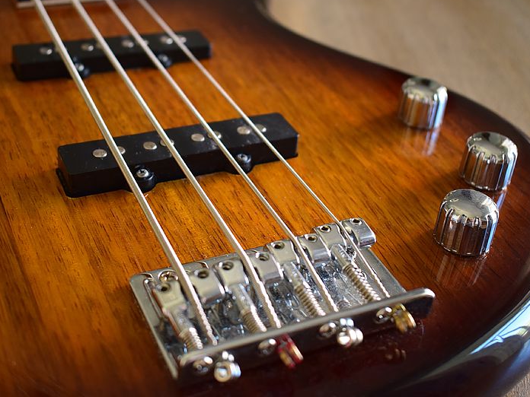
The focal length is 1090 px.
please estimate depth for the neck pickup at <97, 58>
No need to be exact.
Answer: Around 48 centimeters.
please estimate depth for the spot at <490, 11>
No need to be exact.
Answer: Around 72 centimeters.
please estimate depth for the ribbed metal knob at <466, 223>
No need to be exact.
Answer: Around 38 centimeters.
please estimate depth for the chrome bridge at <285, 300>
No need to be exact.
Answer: Around 35 centimeters.
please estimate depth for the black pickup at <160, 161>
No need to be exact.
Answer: Around 41 centimeters.
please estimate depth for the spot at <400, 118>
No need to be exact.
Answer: Around 46 centimeters.
